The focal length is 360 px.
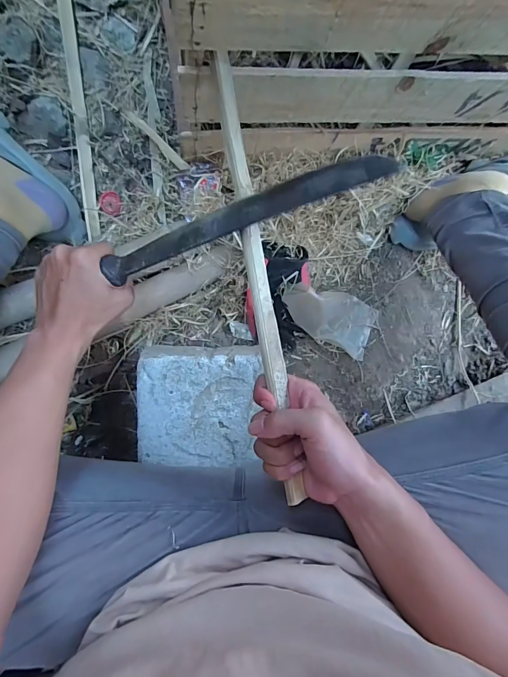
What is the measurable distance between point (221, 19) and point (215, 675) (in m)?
0.461

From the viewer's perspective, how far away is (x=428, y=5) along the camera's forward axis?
292 mm

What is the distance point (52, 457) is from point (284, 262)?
38.2 centimetres

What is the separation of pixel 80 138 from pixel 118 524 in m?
0.530

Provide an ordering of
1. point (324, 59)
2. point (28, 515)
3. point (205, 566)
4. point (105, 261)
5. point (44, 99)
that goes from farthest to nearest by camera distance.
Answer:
1. point (324, 59)
2. point (44, 99)
3. point (105, 261)
4. point (205, 566)
5. point (28, 515)

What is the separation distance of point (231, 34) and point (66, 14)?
1.251 ft

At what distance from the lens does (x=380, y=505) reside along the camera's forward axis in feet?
0.926

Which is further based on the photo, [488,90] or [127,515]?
[488,90]

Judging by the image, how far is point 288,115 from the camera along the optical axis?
0.442m

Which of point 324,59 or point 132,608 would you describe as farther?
point 324,59

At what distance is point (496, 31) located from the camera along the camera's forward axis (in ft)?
1.083

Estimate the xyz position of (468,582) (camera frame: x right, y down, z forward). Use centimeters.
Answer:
(16.7, 19.0, 28.0)

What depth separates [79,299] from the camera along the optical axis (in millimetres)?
357

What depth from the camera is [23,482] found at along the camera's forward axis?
0.905ft

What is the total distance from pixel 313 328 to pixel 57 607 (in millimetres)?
442

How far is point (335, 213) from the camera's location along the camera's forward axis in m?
0.554

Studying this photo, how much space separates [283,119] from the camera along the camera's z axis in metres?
0.451

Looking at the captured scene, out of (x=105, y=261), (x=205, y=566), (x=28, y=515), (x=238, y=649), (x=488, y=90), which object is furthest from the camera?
(x=488, y=90)

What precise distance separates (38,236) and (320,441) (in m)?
0.486

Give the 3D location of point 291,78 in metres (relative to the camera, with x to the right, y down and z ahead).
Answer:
(0.039, -0.268, 0.372)

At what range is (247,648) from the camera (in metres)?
0.227

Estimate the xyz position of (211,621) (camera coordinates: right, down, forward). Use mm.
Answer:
(-30, 202, 256)

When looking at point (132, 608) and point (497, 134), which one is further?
point (497, 134)
